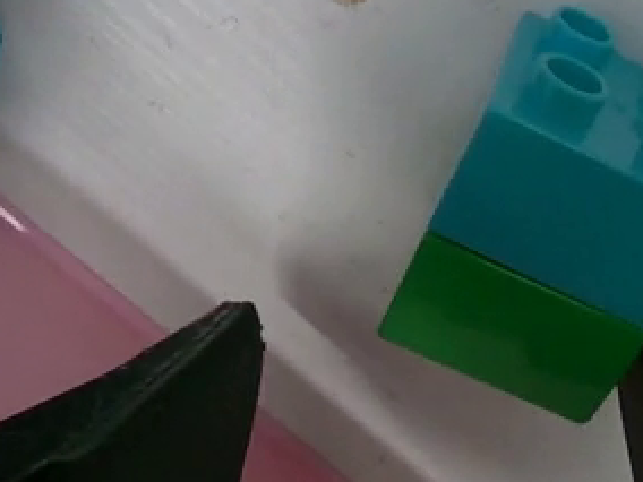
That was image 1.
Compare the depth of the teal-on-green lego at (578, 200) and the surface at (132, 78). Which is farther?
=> the surface at (132, 78)
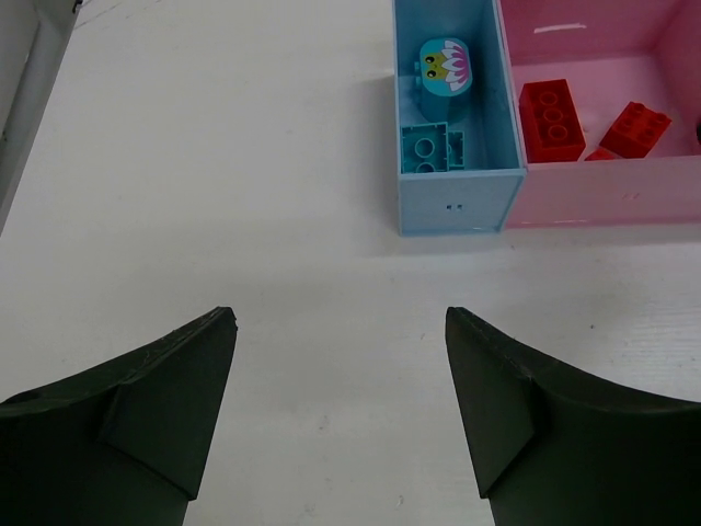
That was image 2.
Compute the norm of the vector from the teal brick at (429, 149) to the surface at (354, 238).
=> approx. 3.3 inches
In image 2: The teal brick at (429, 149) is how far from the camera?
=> approx. 11.6 inches
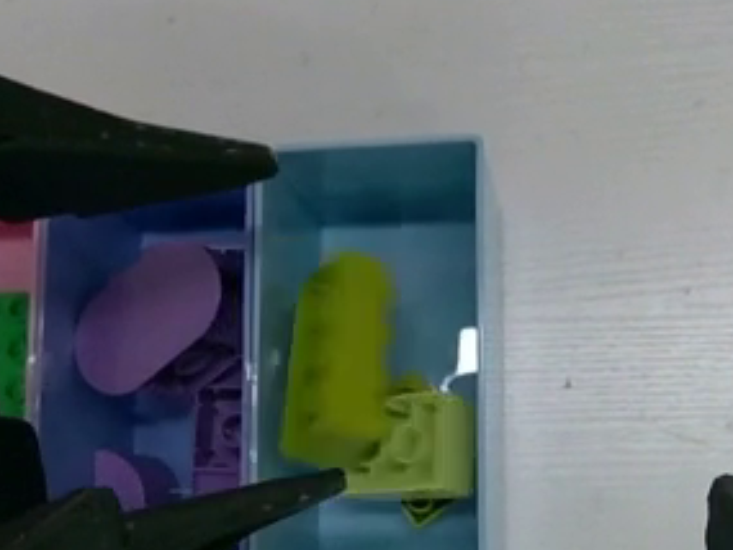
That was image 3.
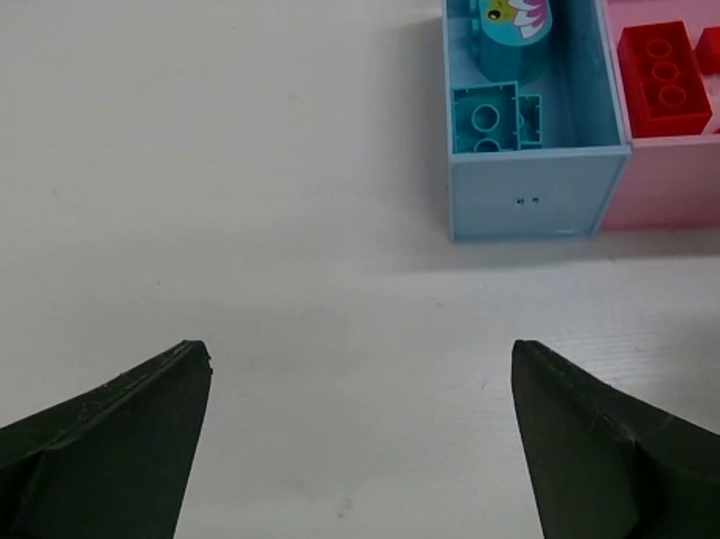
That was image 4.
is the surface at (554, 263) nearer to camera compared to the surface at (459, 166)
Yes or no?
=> no
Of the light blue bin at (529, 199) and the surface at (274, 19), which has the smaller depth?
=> the light blue bin at (529, 199)
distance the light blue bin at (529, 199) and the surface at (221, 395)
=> approx. 6.9 inches
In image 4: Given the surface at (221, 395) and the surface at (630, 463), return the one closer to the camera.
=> the surface at (630, 463)
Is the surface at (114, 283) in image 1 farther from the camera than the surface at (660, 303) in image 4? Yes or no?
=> no
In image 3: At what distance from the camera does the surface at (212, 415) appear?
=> approx. 14.6 inches
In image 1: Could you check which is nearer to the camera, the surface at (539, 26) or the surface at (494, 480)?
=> the surface at (539, 26)
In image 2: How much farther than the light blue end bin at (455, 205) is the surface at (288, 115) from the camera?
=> approx. 3.8 inches
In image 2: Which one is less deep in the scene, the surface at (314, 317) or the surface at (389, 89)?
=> the surface at (314, 317)
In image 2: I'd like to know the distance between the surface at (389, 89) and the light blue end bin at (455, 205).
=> approx. 6.1 inches
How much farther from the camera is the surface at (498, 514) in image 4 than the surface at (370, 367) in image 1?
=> 3.5 inches
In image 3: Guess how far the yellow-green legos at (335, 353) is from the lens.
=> approx. 12.9 inches
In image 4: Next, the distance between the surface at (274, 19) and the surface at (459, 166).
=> approx. 8.7 inches
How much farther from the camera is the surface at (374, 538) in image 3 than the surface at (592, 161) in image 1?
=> 10.7 inches
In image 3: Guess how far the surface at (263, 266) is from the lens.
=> approx. 13.0 inches
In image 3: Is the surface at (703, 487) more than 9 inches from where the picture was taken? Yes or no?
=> yes
